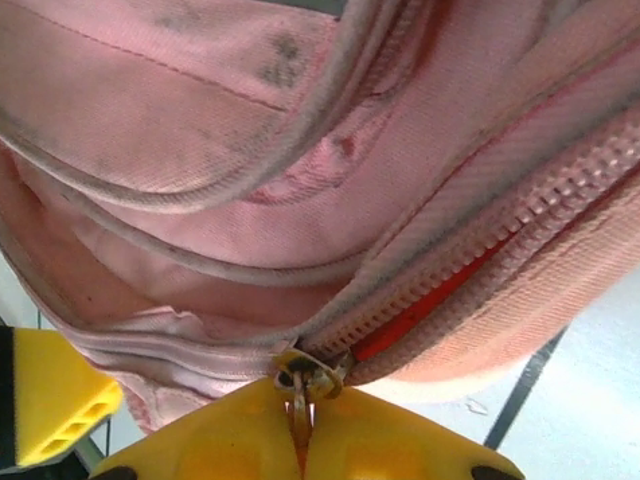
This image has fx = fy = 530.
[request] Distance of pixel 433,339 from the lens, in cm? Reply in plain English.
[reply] I'd estimate 8.9 cm.
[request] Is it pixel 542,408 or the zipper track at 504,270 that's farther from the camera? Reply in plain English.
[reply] Pixel 542,408 sits farther back.
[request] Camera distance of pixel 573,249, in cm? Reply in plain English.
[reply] Maybe 8.4 cm.
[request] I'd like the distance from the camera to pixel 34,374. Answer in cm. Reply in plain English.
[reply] Maybe 21.8 cm.
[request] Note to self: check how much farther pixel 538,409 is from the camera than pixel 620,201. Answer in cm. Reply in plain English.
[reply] Close to 7.0 cm.
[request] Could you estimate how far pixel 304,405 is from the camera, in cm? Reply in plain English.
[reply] Somewhere near 8.0 cm.
